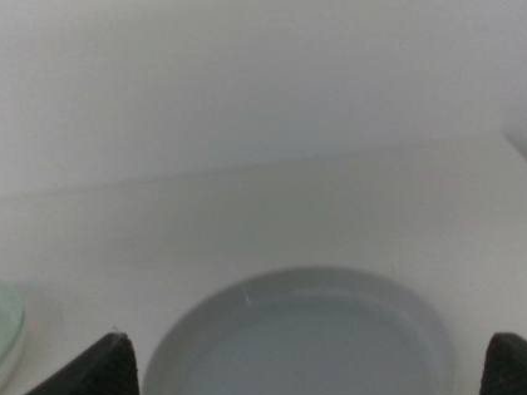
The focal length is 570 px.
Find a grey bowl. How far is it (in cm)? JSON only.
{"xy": [304, 365], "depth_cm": 35.1}
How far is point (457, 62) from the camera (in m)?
0.590
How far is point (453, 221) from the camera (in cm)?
48.3
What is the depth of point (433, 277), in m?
0.417
